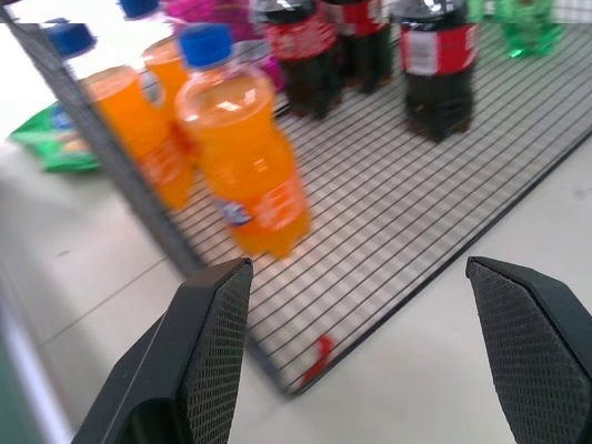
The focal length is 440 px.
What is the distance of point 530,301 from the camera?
7.4cm

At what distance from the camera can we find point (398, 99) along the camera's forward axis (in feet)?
1.453

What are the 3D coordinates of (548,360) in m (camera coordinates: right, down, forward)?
(0.041, 0.022, 0.067)

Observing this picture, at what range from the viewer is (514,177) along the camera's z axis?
32.2 centimetres

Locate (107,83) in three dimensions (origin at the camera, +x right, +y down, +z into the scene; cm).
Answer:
(-13.3, -9.7, 31.3)

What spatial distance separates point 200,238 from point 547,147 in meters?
0.290

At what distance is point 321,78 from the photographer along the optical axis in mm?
408

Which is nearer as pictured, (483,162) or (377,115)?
(483,162)

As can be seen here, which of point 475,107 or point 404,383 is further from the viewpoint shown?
point 475,107

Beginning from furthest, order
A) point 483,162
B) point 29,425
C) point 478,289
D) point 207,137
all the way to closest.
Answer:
point 483,162 → point 207,137 → point 29,425 → point 478,289

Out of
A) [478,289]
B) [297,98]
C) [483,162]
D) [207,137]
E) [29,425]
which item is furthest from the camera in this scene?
[297,98]

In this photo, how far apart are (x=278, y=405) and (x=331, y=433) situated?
0.034 meters

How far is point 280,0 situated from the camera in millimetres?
365

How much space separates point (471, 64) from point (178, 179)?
0.257m

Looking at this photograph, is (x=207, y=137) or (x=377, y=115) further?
(x=377, y=115)

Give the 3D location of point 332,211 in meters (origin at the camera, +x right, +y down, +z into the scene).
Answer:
(0.029, -0.008, 0.346)

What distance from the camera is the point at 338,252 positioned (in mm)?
312

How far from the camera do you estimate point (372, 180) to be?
0.361 meters

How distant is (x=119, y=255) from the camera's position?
37.5cm

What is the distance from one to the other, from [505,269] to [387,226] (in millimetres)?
233

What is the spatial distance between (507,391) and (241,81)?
0.697ft

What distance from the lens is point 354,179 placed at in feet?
1.206

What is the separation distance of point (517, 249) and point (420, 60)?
15.7cm
